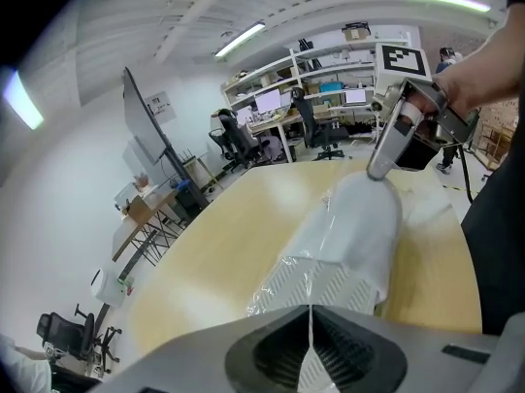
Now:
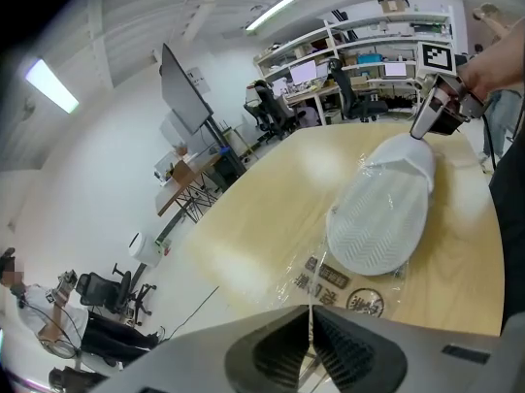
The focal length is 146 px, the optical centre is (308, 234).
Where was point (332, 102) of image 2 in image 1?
[296, 130]
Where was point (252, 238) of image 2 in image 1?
[185, 331]
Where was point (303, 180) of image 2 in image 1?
[240, 251]
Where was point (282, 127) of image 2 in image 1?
[246, 157]
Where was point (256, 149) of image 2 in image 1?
[221, 179]
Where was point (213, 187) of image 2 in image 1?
[175, 219]
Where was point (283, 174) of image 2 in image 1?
[222, 236]
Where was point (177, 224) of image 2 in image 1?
[138, 261]
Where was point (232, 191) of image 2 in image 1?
[172, 253]
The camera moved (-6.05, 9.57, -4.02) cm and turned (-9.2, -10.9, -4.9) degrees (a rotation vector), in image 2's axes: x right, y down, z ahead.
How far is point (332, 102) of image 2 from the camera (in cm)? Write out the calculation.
In image 1: (296, 130)
Lens distortion: too large to triangulate
Estimated depth ≈ 269.6 cm
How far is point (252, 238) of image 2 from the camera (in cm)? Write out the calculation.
In image 1: (185, 331)
Lens distortion: too large to triangulate
Estimated depth ≈ 25.0 cm
